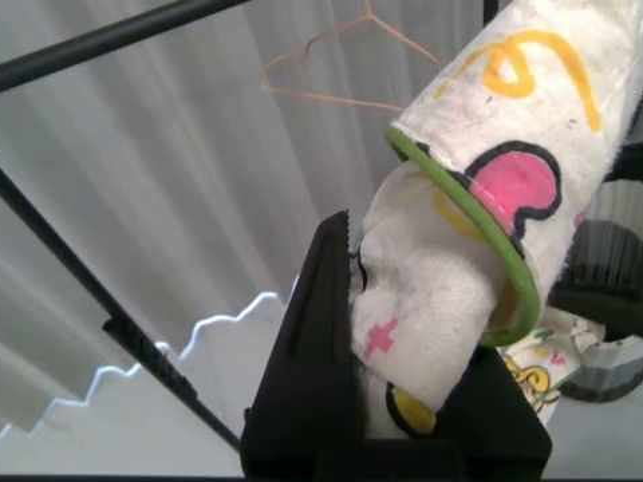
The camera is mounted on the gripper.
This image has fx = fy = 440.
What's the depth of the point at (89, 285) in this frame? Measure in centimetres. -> Roughly 63.7 centimetres from the viewpoint.
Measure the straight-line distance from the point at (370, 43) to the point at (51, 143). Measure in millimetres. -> ~855 millimetres
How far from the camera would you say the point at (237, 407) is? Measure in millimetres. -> The depth is 1336 millimetres.
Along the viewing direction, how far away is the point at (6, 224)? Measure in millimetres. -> Somewhere near 1108 millimetres.
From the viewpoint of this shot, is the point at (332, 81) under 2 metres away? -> Yep.
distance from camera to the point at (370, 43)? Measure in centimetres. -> Roughly 119.6 centimetres from the viewpoint.
